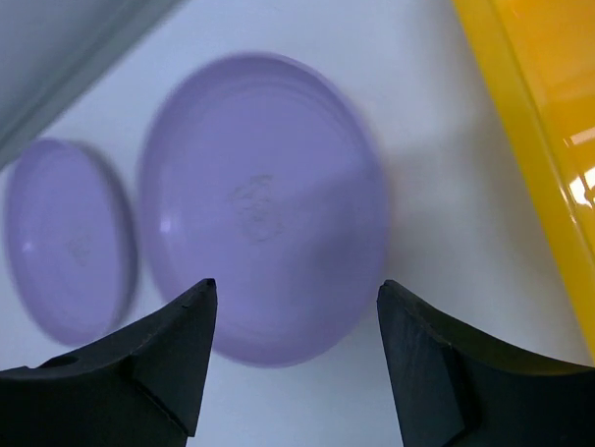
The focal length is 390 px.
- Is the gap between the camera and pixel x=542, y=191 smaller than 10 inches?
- Yep
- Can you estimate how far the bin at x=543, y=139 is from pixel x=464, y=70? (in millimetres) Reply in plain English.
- The 3D distance between pixel x=464, y=70 and the bin at x=543, y=139 comes to 56 millimetres.
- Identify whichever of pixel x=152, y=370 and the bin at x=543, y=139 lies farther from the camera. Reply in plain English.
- Between pixel x=152, y=370 and the bin at x=543, y=139, the more distant from the lens is the bin at x=543, y=139.
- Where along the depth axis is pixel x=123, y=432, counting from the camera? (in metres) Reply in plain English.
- Relative to the camera, pixel x=123, y=432 sits at a depth of 0.069 metres.
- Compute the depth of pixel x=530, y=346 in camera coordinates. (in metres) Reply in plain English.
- Relative to the camera, pixel x=530, y=346 sits at a depth of 0.184 metres.
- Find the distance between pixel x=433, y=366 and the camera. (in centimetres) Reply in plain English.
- The z-distance from the camera to pixel x=433, y=366 is 8.7 centimetres.
